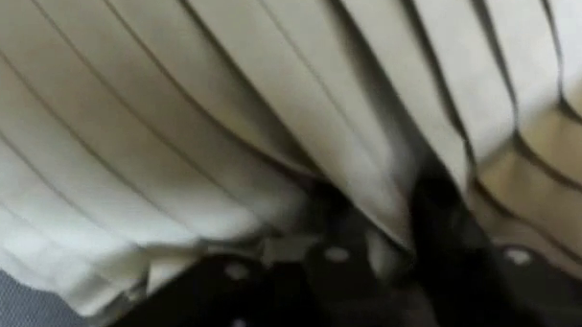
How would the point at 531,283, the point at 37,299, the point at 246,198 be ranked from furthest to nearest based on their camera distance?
the point at 37,299
the point at 246,198
the point at 531,283

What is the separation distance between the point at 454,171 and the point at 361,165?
25mm

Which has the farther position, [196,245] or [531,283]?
[196,245]

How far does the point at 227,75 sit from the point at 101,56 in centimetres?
2.8

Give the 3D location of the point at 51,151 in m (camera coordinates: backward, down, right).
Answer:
(-0.156, -0.003, -0.054)

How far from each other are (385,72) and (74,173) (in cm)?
7.4

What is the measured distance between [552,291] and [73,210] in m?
0.102

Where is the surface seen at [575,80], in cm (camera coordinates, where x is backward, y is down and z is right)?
(-18.1, -2.1, 7.1)

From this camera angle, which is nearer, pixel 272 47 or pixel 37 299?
pixel 272 47

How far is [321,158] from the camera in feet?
0.513

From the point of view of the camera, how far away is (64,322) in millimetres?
259

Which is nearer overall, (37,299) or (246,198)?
(246,198)

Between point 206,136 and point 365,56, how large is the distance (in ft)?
0.131

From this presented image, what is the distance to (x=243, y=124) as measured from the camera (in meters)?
0.154

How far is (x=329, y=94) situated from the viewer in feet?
0.511

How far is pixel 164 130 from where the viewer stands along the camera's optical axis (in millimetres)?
155

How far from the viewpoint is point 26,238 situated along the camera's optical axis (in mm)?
164

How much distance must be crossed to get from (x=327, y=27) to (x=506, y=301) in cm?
6.9

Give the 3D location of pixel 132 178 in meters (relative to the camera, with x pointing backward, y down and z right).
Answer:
(-0.158, 0.003, -0.036)

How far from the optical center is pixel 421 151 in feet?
0.553

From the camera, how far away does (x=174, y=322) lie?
0.105 m

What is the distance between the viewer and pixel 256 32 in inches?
5.91

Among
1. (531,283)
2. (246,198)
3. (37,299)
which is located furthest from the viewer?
(37,299)
